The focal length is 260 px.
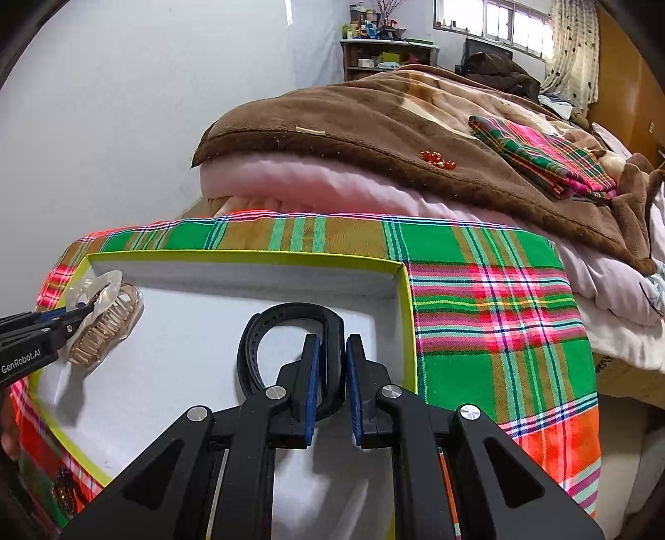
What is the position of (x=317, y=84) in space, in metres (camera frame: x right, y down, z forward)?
(-0.089, -1.348, 1.394)

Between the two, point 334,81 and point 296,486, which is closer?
point 296,486

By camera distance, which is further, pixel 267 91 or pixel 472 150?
pixel 267 91

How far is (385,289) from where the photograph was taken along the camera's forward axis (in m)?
0.136

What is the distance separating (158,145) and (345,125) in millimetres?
816

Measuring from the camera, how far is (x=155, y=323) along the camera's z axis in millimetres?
148

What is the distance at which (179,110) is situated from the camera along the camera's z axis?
2.310 feet

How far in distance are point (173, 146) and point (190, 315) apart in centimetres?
96.7

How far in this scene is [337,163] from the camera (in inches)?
11.21

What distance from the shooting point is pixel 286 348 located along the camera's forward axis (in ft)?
0.443

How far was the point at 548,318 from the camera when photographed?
13.1 centimetres

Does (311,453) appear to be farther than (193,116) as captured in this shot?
No

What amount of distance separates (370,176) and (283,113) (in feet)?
0.574

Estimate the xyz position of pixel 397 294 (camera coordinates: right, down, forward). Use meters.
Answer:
(0.035, 0.008, 0.132)

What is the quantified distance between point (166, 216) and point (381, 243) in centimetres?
100.6

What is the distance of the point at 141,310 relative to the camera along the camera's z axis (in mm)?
154

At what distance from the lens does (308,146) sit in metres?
0.284

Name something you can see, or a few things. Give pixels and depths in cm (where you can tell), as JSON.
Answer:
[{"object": "clip", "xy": [106, 324]}, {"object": "brown blanket", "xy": [374, 125], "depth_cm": 32.7}, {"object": "beaded bracelet", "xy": [62, 494]}, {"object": "black strap bracelet", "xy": [287, 316]}]
